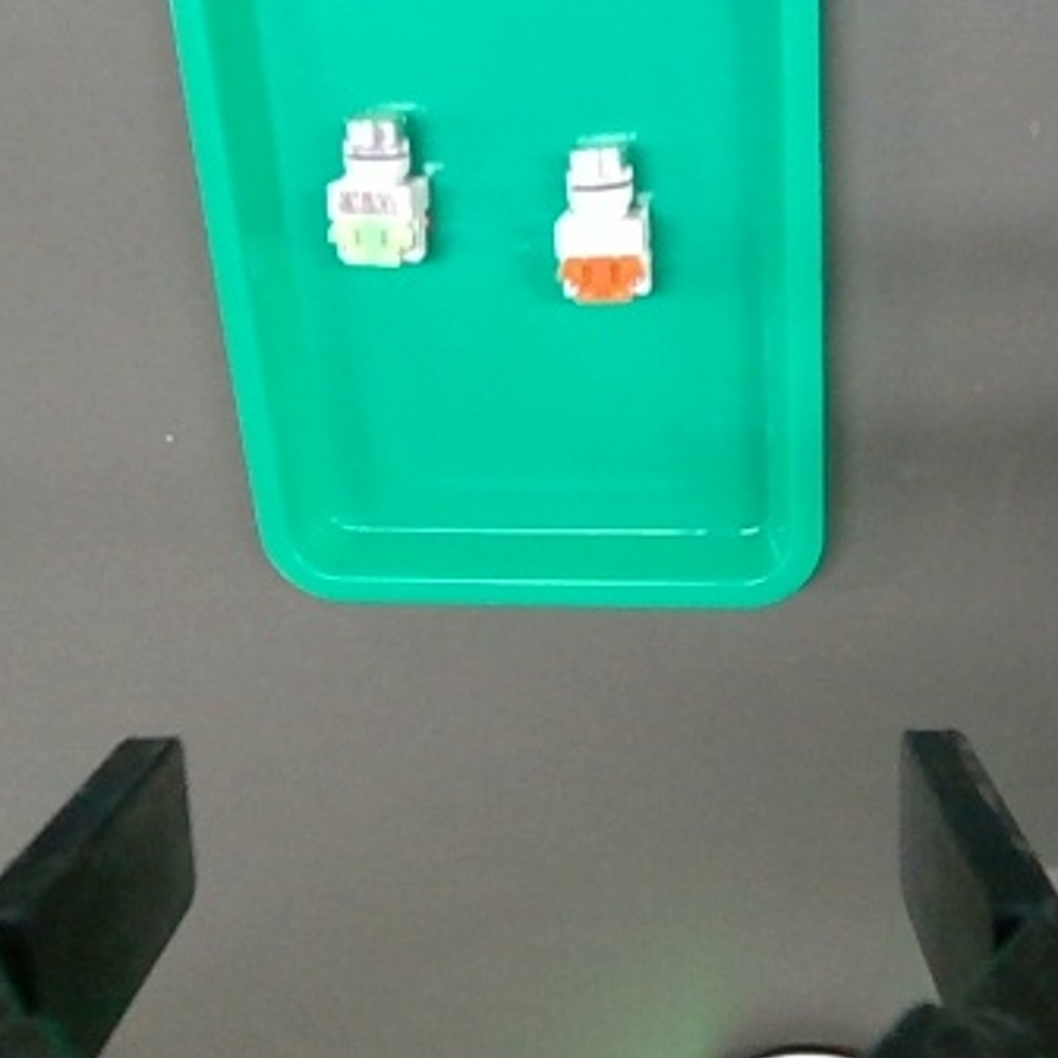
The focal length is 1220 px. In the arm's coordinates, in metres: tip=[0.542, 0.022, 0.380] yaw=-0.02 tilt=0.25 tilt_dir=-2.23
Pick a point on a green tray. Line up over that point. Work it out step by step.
Green tray: pixel (467, 436)
Spot straight below the gripper: (736, 242)
Error right in the image ≈ -0.126 m
Error up in the image ≈ -0.094 m
Image right, in the arm's axes = (cos(yaw), sin(yaw)) = (cos(-0.02), sin(-0.02)) = (1.000, -0.020)
Image up, in the arm's axes = (-sin(yaw), cos(yaw)) = (0.020, 1.000)
Move = error right * image right + error up * image up = -0.126 * (1.000, -0.020) + (-0.094) * (0.020, 1.000) = (-0.128, -0.091) m
New position = tip + move = (0.542, 0.022) + (-0.128, -0.091) = (0.414, -0.069) m
Distance to move = sqrt((-0.128)^2 + (-0.091)^2) = 0.157 m
Lined up already (within 0.02 m)? 0.157 >= 0.02, so no
